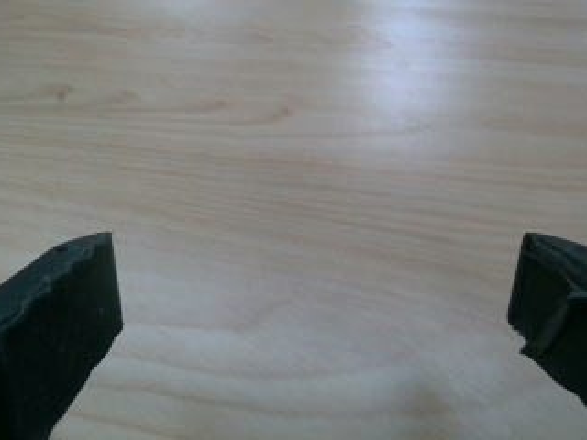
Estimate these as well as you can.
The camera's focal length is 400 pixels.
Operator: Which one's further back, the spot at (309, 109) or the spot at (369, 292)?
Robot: The spot at (309, 109) is further away.
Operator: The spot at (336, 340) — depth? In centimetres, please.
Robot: Its depth is about 13.2 cm.
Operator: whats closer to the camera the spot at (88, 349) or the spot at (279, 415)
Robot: Closer: the spot at (88, 349)
